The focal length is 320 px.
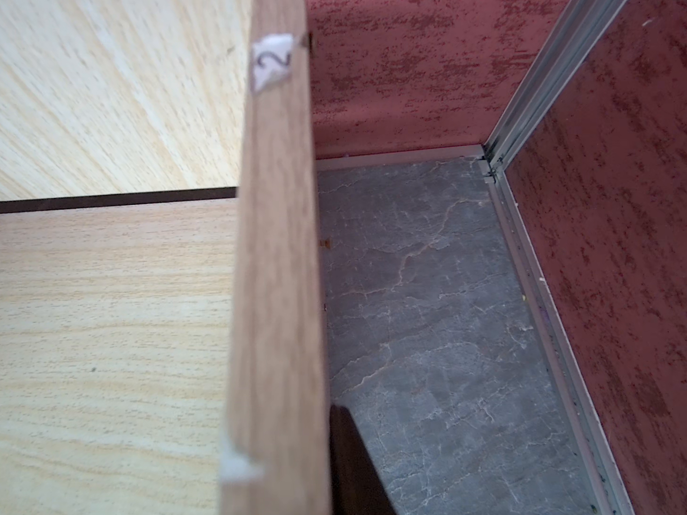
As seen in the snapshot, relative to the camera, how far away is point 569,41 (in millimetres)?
378

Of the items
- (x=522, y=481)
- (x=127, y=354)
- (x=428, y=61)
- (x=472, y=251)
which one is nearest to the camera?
(x=127, y=354)

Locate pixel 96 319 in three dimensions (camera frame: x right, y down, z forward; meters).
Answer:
(-0.118, 0.028, 0.139)

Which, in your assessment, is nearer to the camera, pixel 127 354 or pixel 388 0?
pixel 127 354

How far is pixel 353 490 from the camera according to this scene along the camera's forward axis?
0.059 metres

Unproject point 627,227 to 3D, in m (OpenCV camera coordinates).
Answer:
(0.288, -0.030, 0.366)

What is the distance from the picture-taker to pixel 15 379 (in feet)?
0.416

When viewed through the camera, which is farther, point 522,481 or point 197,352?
point 522,481

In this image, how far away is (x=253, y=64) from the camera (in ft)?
0.191

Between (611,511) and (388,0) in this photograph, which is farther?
(611,511)

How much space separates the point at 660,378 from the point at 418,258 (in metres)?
0.248

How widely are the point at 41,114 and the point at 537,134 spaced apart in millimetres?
543

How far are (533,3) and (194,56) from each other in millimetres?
415

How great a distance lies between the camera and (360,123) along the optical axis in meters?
0.468

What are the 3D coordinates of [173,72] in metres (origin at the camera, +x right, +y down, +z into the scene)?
(-0.049, -0.050, 0.084)

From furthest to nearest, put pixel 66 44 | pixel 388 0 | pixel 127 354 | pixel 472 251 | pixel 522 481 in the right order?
pixel 472 251 → pixel 522 481 → pixel 388 0 → pixel 127 354 → pixel 66 44

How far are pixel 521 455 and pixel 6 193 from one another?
1.526 feet

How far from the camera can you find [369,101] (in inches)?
17.09

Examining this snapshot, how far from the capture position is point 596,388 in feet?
1.413

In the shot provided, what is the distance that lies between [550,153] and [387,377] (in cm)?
35.0

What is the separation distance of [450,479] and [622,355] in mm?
226

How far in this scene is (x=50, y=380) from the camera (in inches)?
5.03

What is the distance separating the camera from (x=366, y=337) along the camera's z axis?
39.8 centimetres
